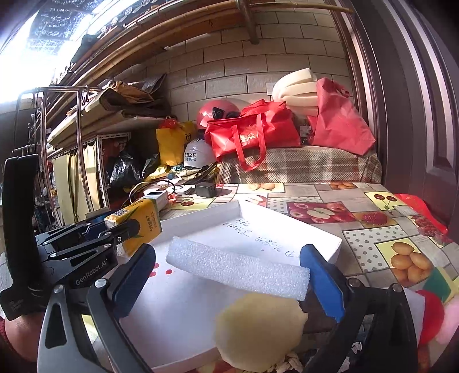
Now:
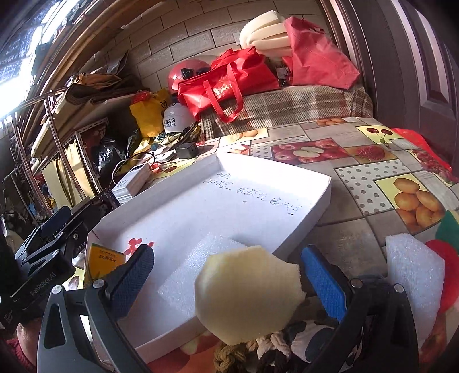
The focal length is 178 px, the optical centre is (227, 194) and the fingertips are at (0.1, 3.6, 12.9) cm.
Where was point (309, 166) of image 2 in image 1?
[321, 226]
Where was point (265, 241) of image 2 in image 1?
[279, 286]
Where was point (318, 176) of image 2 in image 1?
[330, 236]
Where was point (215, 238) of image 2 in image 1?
[234, 277]
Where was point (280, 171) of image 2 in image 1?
[296, 227]
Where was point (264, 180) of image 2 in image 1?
[281, 233]
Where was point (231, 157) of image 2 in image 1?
[251, 207]
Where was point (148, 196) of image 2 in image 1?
[168, 226]
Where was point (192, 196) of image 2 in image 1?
[211, 236]
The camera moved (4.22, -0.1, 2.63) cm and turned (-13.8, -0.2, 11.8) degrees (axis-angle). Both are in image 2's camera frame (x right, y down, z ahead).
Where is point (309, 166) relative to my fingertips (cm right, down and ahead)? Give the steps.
In image 1: (321, 226)
Lens distortion: too large to triangulate
Depth ≈ 29.3 cm
Right of the camera ≈ 14.8 cm
Down from the camera ≈ -5.1 cm
Offset = (right, down, depth) - fingertips = (14.8, -5.1, 29.3) - (0.1, 3.6, 12.9) = (14.7, -8.7, 16.4) cm
Between the fingers? no
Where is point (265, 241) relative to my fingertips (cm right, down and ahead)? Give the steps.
In image 1: (279, 286)
Lens distortion: too large to triangulate
Depth ≈ 18.8 cm
Right of the camera ≈ 4.2 cm
Down from the camera ≈ 5.1 cm
Offset = (right, down, depth) - fingertips = (4.2, 5.1, 18.8) - (0.1, 3.6, 12.9) = (4.1, 1.5, 5.9) cm
Between the fingers? no
